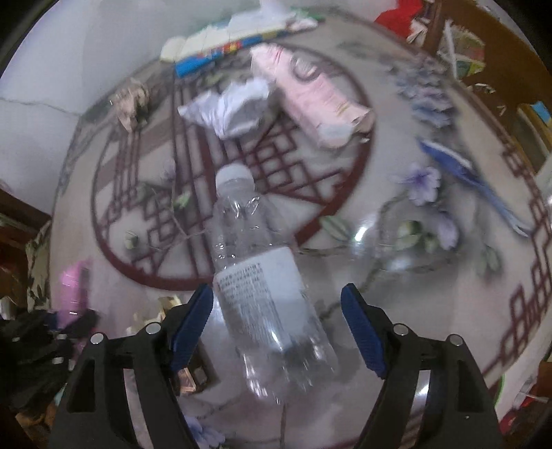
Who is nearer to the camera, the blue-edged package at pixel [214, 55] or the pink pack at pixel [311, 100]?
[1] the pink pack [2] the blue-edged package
1

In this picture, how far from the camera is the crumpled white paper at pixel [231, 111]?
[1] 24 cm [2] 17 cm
2

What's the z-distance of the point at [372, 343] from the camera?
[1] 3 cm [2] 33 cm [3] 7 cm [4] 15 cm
3

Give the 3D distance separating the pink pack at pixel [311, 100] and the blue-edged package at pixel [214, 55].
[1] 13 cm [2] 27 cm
2

